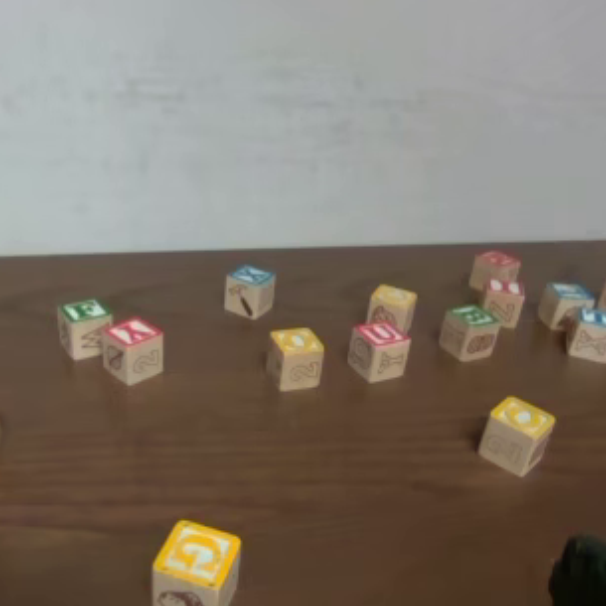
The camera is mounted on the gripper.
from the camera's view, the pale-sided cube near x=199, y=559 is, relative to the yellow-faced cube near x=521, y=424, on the left.
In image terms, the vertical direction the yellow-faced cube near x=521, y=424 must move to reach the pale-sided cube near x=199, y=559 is down.
